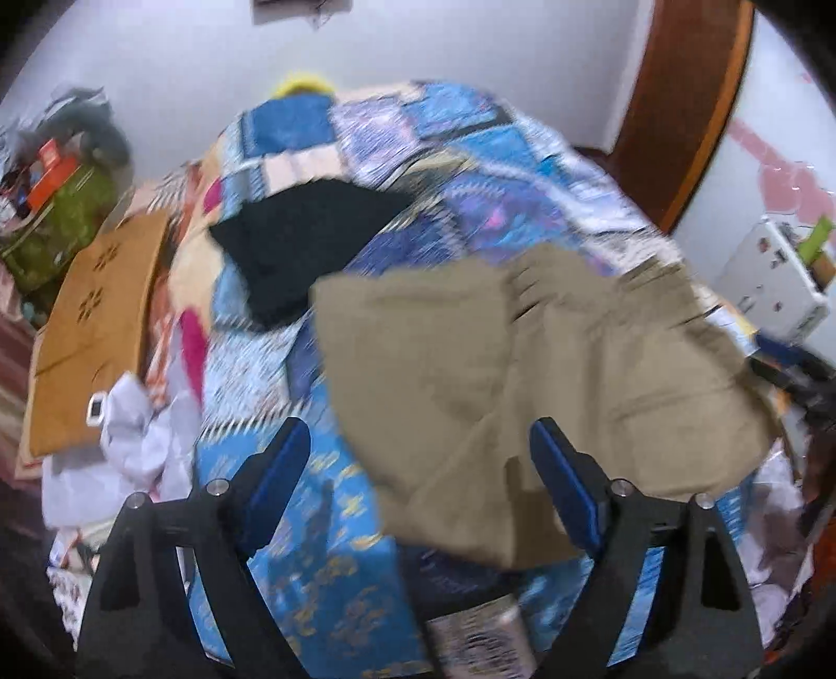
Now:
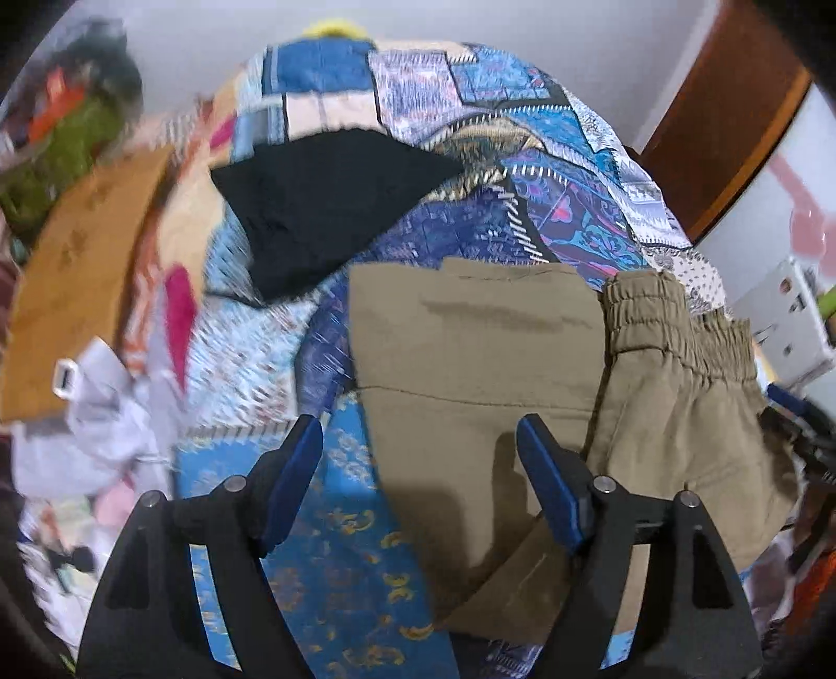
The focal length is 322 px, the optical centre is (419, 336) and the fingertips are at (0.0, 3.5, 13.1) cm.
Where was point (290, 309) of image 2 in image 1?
[283, 331]
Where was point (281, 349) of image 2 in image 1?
[276, 358]
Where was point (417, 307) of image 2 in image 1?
[363, 310]
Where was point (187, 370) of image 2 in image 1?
[203, 389]
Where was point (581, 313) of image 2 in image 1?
[488, 293]
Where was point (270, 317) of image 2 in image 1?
[267, 340]
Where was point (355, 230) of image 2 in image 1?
[326, 264]
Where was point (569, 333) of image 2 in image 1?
[480, 312]
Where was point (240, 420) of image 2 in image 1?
[245, 414]
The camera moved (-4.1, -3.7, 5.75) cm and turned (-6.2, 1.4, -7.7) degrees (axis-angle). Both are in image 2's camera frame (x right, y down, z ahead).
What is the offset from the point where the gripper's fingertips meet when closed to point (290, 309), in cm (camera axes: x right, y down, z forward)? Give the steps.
In image 1: (283, 331)
Lens distortion: small
With the camera's turn undone = (283, 331) rotated by (6.2, -1.4, 7.7) degrees = (276, 277)
Disparity in y = 277 - 309 = -32 px
Pixels from centre = 277 - 336 = -59 px
Depth = (focal length · move down - pixels from centre · move ahead) / disparity = (322 · (-3.7) - (-59) · 5.75) / (-32) = (-1191.4 - (-339.25)) / (-32) = -852.15 / (-32) = 26.6 cm
Right of the camera ≈ -11.4 cm
Down from the camera ≈ -2.4 cm
From the fingertips = (right, down, depth) - fingertips = (-11.4, -2.4, 26.6) - (0.0, 3.5, 13.1) = (-11.4, -5.9, 13.5) cm
Between the fingers? no
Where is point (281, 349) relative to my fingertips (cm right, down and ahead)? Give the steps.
In image 1: (276, 358)
Lens distortion: small
With the camera's turn undone = (276, 358) rotated by (6.2, -1.4, 7.7) degrees = (267, 303)
Disparity in y = 303 - 349 = -46 px
Pixels from centre = 303 - 336 = -33 px
Depth = (focal length · move down - pixels from centre · move ahead) / disparity = (322 · (-3.7) - (-33) · 5.75) / (-46) = (-1191.4 - (-189.75)) / (-46) = -1001.65 / (-46) = 21.8 cm
Right of the camera ≈ -10.0 cm
Down from the camera ≈ 0.9 cm
From the fingertips = (right, down, depth) - fingertips = (-10.0, 0.9, 21.8) - (0.0, 3.5, 13.1) = (-10.0, -2.6, 8.7) cm
Between the fingers? no
